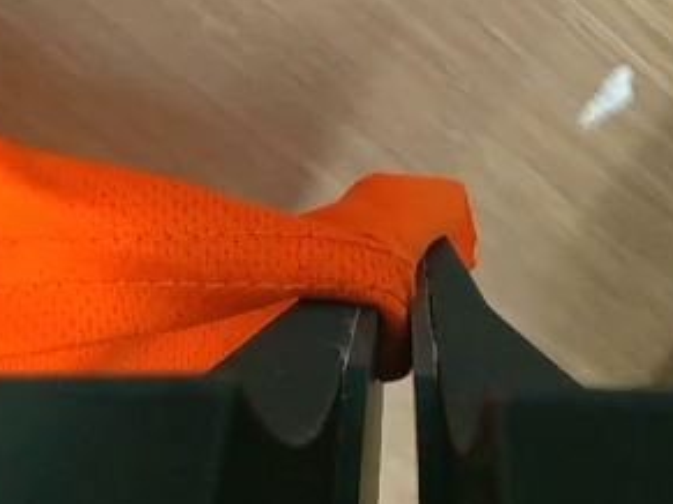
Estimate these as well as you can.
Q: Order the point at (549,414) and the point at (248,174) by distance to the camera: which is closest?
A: The point at (549,414).
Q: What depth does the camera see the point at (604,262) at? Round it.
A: 34cm.
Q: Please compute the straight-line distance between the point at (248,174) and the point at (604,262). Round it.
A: 14cm.
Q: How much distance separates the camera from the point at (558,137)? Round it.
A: 33cm.
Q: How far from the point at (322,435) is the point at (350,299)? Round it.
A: 4cm.
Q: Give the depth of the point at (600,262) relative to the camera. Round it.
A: 34cm.
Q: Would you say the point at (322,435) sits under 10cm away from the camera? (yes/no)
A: Yes.
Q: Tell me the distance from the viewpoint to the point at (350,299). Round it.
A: 11cm.
